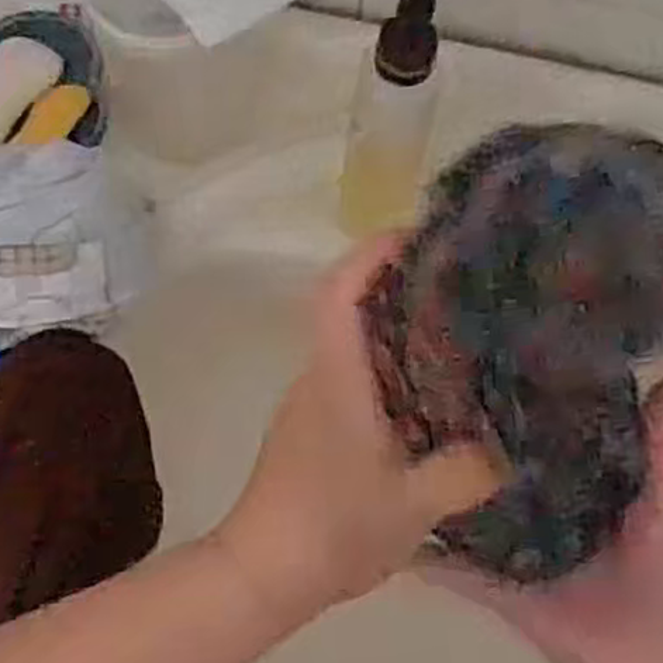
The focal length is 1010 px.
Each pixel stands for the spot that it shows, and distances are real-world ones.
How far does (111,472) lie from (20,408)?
57mm

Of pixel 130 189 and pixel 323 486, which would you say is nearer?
pixel 323 486

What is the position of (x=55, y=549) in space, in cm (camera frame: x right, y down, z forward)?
(-13.4, 10.5, 47.8)

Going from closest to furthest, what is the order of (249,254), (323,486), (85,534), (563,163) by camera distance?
(563,163) → (323,486) → (85,534) → (249,254)

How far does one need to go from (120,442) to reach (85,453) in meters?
0.021

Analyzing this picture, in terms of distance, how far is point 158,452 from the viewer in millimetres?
528

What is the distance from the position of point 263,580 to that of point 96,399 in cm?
18.5

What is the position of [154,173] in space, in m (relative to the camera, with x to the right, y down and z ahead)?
(-0.097, -0.086, 0.538)

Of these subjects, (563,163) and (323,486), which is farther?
(323,486)

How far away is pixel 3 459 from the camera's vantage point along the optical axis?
47.2 cm

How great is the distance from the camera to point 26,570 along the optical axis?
1.537 ft

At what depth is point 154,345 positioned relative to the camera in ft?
1.746

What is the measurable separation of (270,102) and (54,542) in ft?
0.987

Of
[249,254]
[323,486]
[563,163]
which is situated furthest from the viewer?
[249,254]

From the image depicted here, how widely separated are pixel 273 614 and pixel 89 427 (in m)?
0.183

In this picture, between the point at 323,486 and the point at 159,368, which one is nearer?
the point at 323,486

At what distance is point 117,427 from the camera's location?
50.6cm

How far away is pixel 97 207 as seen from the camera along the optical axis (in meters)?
0.492

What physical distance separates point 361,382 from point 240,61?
0.322m

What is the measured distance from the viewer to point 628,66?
1.941 feet

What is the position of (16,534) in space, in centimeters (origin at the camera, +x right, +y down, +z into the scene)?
(-15.1, 9.6, 46.9)

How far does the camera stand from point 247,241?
0.561 m

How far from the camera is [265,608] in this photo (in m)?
0.348
